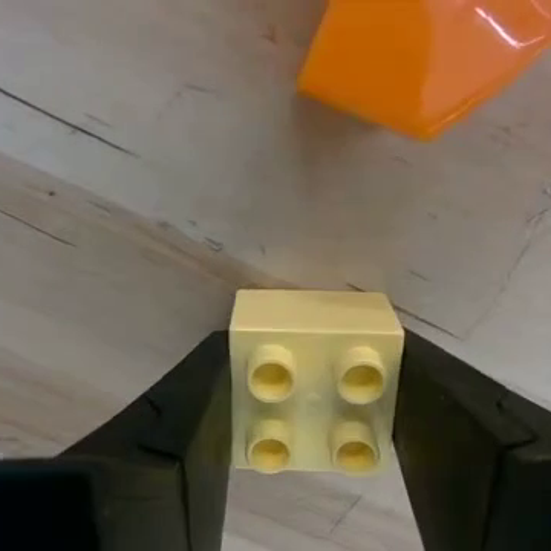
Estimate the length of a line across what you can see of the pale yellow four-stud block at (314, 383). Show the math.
True span ~ 3.6 cm
Edges: (312, 471), (317, 292)
Span in pixels = sqrt((317 - 312)**2 + (471 - 292)**2) = 179 px
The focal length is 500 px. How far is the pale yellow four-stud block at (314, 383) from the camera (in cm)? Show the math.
Depth = focal length * true span / span in pixels = 500 * 3.6 / 179 = 10.1 cm
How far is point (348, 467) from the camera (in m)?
0.10
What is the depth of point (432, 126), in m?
0.07
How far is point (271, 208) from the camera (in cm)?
10.2
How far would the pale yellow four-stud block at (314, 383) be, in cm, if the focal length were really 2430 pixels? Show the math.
Depth = focal length * true span / span in pixels = 2430 * 3.6 / 179 = 48.9 cm
